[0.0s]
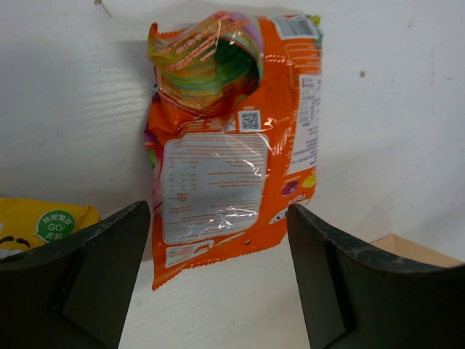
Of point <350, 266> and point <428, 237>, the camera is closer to point <350, 266>.
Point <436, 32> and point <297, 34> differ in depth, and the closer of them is point <297, 34>.
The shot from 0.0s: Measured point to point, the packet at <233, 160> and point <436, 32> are eleven inches apart.
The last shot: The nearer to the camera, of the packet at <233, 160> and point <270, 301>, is the packet at <233, 160>.
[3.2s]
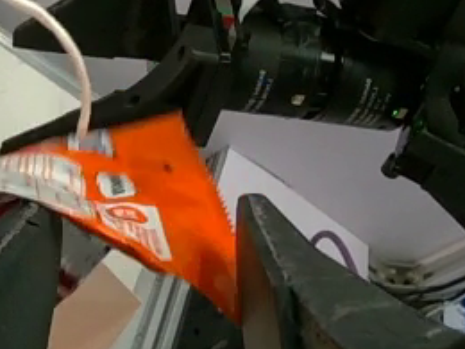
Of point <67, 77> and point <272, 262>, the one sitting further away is point <67, 77>.
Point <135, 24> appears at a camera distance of sixteen inches.
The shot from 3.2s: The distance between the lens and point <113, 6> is fifteen inches.
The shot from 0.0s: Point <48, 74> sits six inches from the camera.
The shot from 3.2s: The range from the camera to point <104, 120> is twelve inches.
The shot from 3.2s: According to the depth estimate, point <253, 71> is thirteen inches from the camera.
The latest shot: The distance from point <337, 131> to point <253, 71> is eighteen inches.
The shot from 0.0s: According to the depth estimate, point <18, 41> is five inches from the camera.
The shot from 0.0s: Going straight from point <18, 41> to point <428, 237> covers nineteen inches.
